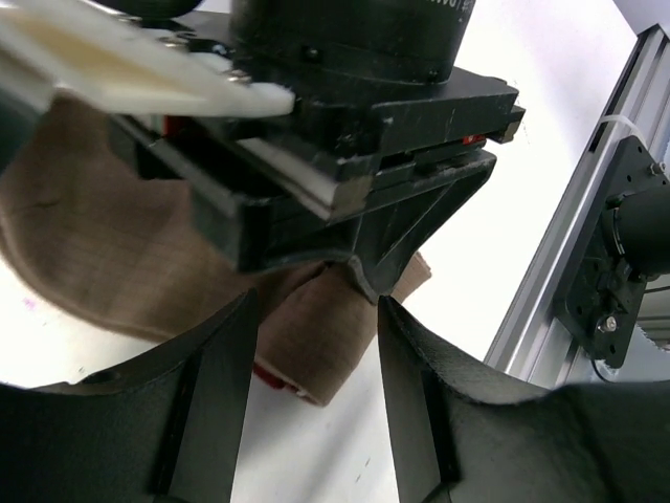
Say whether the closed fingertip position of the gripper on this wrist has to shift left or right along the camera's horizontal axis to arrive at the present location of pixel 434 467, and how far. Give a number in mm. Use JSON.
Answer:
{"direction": "right", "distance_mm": 22}

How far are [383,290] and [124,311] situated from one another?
0.099m

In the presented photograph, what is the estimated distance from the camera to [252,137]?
7.0 cm

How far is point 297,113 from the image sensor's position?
0.222ft

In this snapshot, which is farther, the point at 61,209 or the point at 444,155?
the point at 61,209

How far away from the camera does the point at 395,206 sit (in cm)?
13.1

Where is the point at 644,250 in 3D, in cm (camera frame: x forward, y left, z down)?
(28.0, -21.5, -0.2)

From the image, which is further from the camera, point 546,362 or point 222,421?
point 546,362

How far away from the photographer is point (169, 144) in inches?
3.17

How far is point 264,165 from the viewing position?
7.4cm

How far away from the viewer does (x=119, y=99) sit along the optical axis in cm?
5.6

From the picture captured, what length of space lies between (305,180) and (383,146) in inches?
0.60

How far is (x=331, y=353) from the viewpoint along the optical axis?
0.165 metres

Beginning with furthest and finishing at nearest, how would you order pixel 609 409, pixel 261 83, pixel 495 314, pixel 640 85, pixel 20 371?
pixel 640 85 → pixel 495 314 → pixel 20 371 → pixel 261 83 → pixel 609 409

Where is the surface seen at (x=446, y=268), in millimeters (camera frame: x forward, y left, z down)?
(238, -66, 8)

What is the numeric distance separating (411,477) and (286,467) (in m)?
0.107

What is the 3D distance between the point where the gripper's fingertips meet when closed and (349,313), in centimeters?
2.6

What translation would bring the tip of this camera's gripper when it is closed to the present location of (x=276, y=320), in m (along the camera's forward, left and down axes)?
(0.019, 0.017, 0.009)

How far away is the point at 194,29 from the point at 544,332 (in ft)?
0.857

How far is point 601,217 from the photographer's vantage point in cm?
30.0

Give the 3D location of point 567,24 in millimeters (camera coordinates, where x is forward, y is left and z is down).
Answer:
(361, -209, -205)

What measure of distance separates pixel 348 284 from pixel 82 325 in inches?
4.06

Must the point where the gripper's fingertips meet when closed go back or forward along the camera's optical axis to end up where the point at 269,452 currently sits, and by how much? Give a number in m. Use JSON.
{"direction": "forward", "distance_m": 0.023}

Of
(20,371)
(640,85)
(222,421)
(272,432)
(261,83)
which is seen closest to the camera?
(261,83)

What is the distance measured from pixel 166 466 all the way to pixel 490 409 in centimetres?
5.8

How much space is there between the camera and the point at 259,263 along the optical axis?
78 millimetres

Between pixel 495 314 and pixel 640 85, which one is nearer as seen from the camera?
pixel 495 314
